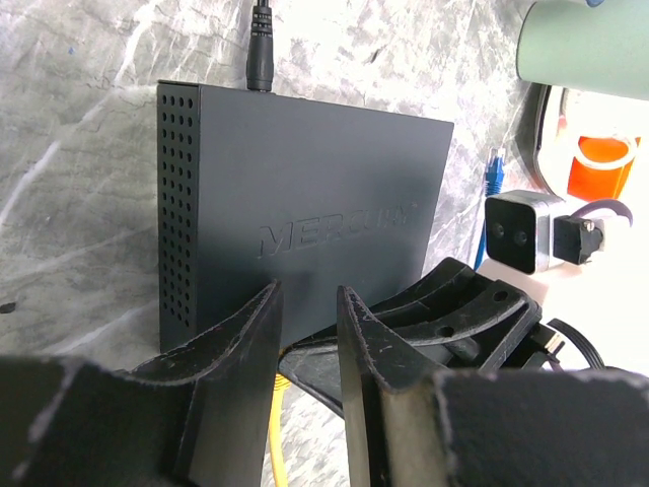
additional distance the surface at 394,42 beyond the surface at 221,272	0.07 m
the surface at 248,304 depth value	0.12 m
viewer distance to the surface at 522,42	0.31 m
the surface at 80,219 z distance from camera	0.12 m
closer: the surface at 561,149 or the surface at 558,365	the surface at 558,365
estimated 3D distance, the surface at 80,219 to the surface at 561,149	0.52 m
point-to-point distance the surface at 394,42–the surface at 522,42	0.18 m
